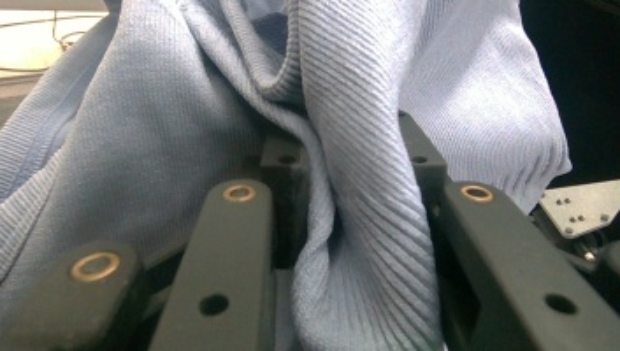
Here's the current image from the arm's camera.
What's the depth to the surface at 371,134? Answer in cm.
8.0
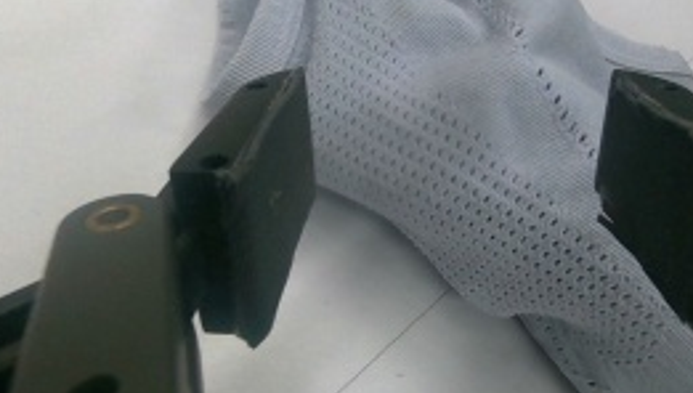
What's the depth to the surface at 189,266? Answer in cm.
8.3
